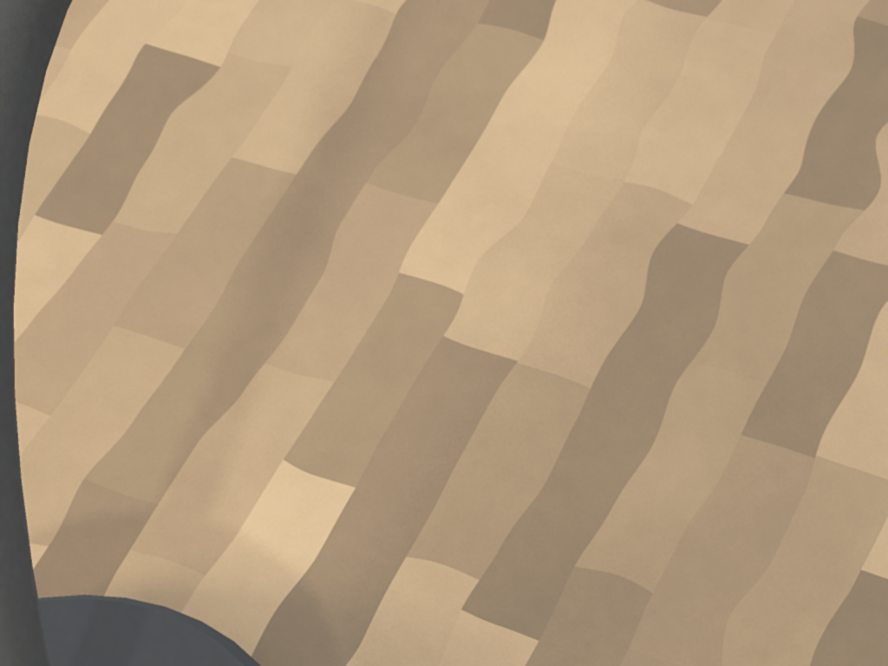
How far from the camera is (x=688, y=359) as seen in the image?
891 millimetres

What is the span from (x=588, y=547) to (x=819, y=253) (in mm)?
130

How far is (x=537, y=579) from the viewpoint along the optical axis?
0.842 metres

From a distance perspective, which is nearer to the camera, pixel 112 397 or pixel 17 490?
pixel 17 490

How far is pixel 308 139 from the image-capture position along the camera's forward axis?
3.157 feet

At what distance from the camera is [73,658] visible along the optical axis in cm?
81.2

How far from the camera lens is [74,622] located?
82.0cm

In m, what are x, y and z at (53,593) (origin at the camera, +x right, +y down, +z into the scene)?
(-0.109, 0.073, 0.849)

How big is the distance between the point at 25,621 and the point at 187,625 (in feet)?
0.336

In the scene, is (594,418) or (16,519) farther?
(594,418)

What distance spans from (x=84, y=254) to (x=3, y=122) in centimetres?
35.3

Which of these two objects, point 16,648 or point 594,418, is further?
point 594,418

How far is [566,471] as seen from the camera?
0.866 metres

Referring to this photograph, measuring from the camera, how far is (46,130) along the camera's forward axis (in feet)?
3.191

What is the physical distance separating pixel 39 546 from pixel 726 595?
0.194m

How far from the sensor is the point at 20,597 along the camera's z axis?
0.712 metres

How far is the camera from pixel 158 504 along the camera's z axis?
0.868m

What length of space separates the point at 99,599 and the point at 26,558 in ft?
0.399

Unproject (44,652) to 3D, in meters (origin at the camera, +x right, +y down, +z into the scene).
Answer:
(-0.096, 0.077, 0.736)

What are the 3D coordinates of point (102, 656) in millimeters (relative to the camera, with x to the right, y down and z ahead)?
(-91, 86, 812)
